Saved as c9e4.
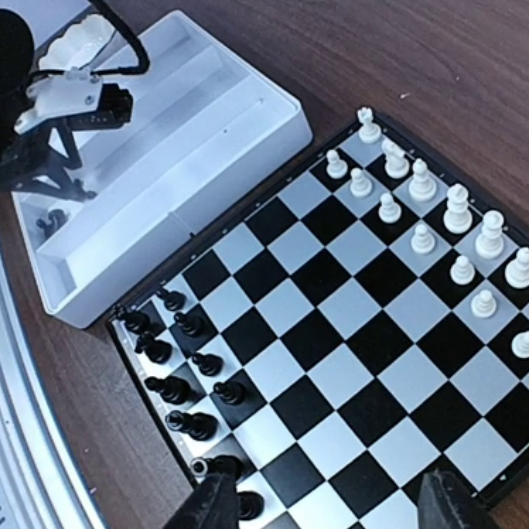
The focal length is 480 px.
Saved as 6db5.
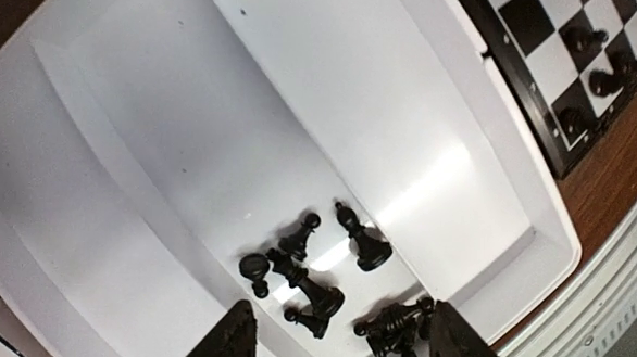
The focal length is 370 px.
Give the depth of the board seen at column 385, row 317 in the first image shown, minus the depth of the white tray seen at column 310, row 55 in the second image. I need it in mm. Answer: 131mm
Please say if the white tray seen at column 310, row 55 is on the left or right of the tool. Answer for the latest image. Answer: Left
